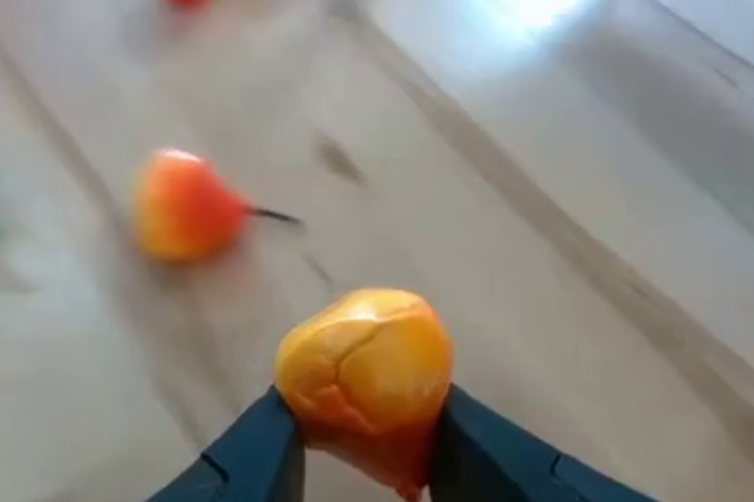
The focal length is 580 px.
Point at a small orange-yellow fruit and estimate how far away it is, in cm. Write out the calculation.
Position in the image: (365, 383)
Endpoints: (341, 458), (384, 288)
Size in the image = sqrt((384 - 341)^2 + (458 - 288)^2) = 175 px
Real size: about 2.8 cm
Distance from the camera = focal length * real size / size in the image = 580 * 2.8 / 175 = 9.3 cm
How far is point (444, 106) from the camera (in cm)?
19.9
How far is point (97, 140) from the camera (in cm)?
19.2
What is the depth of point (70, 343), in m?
0.164
